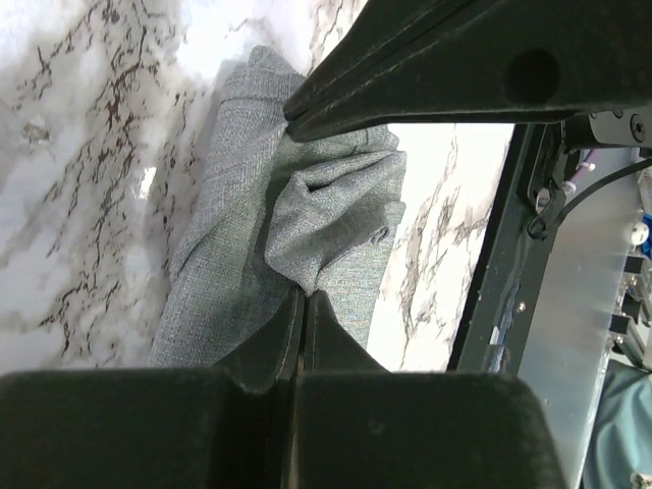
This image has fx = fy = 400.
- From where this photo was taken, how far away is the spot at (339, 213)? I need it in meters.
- 0.137 m
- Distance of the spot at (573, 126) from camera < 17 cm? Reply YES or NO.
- NO
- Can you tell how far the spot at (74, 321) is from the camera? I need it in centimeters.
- 12.0 cm
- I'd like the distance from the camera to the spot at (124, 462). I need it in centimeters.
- 2.9 cm
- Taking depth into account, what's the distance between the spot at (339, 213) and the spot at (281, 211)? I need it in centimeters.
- 2.0 cm
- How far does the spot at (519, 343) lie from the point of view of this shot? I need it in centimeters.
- 38.4 cm
